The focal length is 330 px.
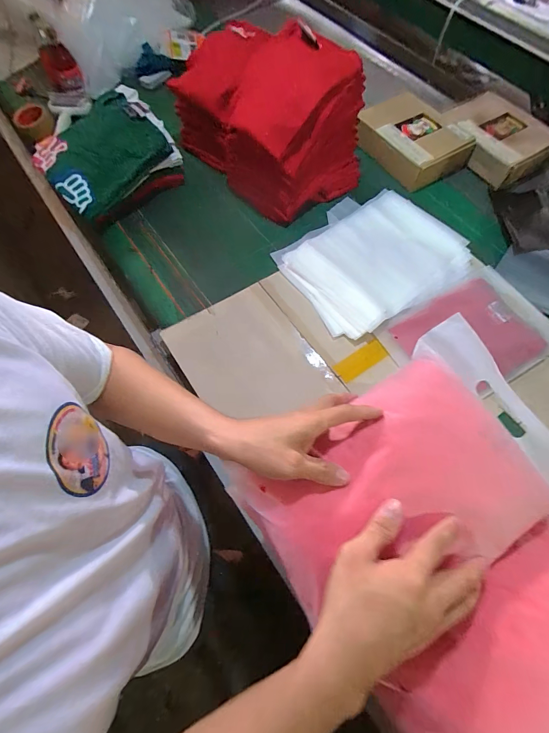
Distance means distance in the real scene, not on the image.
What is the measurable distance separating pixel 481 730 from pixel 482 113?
4.622 feet

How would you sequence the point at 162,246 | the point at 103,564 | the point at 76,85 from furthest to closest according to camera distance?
the point at 76,85 → the point at 162,246 → the point at 103,564

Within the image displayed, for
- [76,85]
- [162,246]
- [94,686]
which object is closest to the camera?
[94,686]

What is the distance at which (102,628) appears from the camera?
25.4 cm

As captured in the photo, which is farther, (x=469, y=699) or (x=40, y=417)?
(x=469, y=699)

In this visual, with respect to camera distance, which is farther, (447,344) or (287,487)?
(447,344)

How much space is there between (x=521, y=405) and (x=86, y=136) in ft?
3.56

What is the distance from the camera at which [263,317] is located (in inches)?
29.14

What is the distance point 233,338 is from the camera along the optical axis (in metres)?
0.74

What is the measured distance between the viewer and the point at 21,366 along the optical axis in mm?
250

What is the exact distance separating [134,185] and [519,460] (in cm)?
99.5

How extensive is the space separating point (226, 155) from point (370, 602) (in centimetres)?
99.3

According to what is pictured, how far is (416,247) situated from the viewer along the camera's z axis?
0.82 metres

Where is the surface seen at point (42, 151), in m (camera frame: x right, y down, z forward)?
(-0.558, -0.517, 0.800)

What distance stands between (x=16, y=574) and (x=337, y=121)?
0.95 meters

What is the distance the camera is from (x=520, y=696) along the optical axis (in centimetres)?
27.2

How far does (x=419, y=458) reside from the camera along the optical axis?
0.33 meters

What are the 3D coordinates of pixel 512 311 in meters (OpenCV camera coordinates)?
(0.548, -0.127, 0.765)

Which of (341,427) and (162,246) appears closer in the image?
(341,427)

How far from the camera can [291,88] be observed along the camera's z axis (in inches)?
30.66

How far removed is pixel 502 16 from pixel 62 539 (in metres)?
2.65

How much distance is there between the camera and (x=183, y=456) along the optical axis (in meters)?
0.87

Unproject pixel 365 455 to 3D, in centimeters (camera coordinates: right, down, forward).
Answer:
(9.1, 8.9, 33.3)
